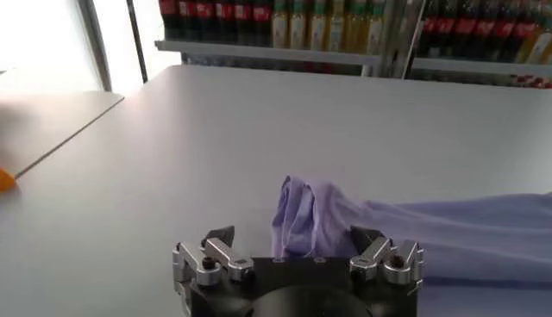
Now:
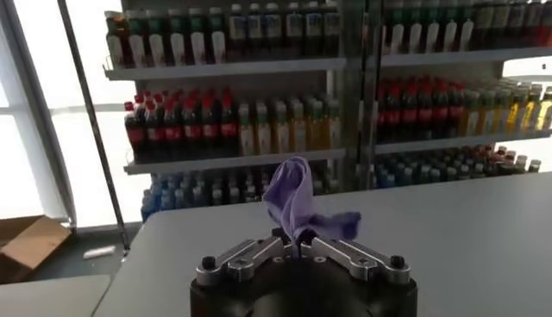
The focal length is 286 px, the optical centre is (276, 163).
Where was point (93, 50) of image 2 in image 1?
out of view
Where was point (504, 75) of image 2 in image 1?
out of view
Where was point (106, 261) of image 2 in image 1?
hidden
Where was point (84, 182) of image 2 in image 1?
[121, 64]
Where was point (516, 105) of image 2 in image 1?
out of view
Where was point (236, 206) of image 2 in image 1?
[251, 69]
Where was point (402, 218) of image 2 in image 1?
[415, 100]
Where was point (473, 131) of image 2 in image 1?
[537, 57]
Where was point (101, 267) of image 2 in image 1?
hidden
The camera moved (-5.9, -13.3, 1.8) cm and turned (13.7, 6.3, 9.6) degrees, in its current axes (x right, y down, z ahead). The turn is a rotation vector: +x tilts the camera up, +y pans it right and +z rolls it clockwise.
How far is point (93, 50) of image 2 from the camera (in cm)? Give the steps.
Same point in image 1: out of view, so can't triangulate
Depth ≈ 144.5 cm
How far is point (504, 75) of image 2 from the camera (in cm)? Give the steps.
Same point in image 1: out of view, so can't triangulate
Depth ≈ 153.7 cm
